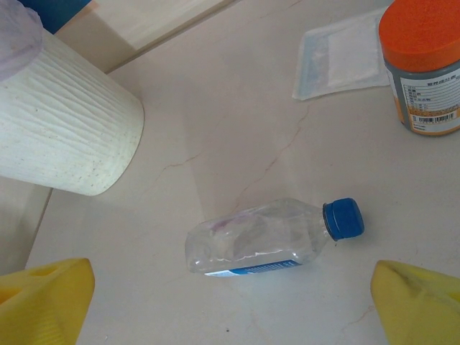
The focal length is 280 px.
**In terms of actual size, which is smaller: the bottle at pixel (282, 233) or the blue cap at pixel (342, 215)? Return JSON.**
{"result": "blue cap"}

**For moving the orange-capped jar to the bottle, state the direction in the image: up or down. Return JSON.**
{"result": "down"}

**Which side of the image would the blue cap at pixel (342, 215) move toward on its way to the orange-capped jar, the left or the right? Return JSON.**
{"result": "right"}

**Toward which side of the frame must the bottle be moved to get to the orange-capped jar? Say left or right. Return JSON.**
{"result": "right"}

